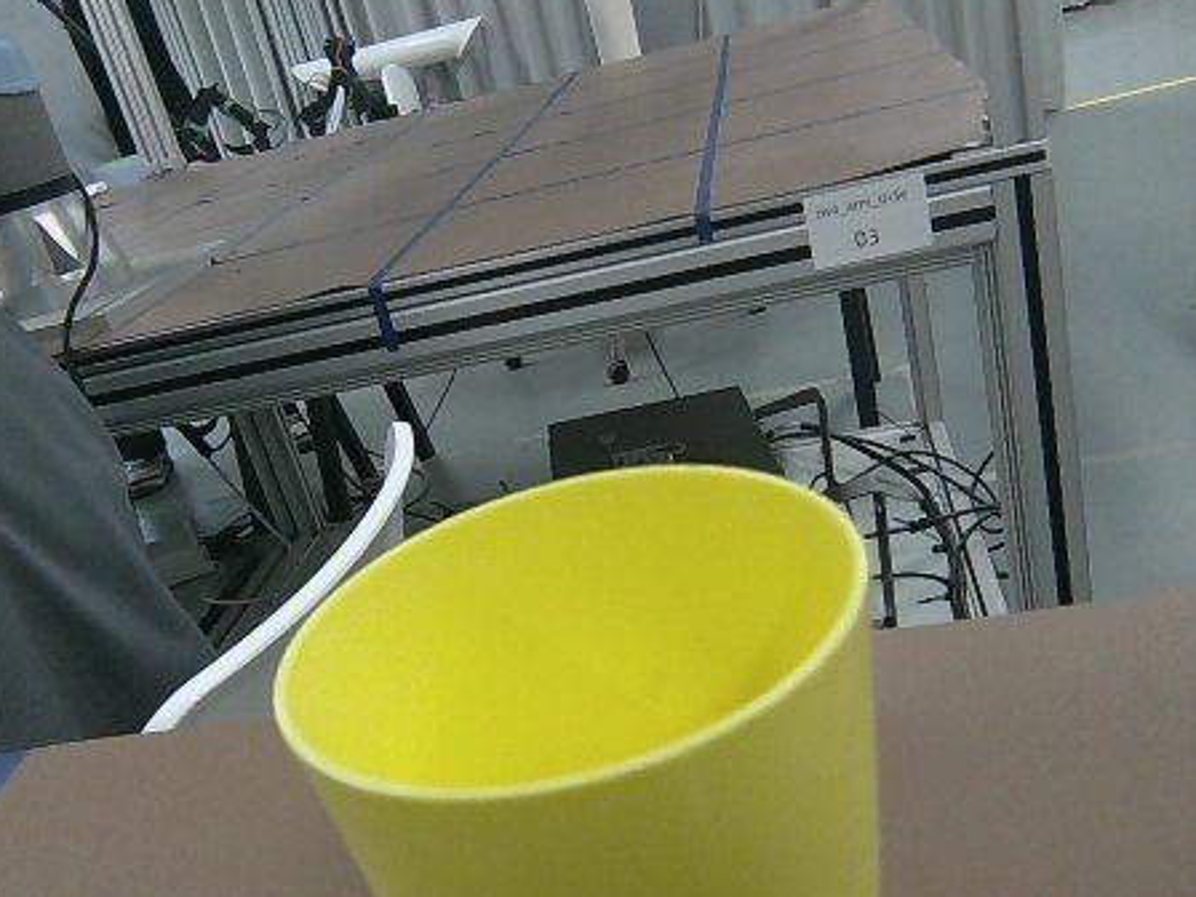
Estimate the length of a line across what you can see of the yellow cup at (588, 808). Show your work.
True size ≈ 6.7 cm
Edge pixels: (333, 817), (877, 799)
Size in pixels = √((877 − 333)² + (817 − 799)²) = 544 px
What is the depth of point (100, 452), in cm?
77.8
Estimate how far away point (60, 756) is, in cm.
33.5
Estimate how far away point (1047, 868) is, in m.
0.218
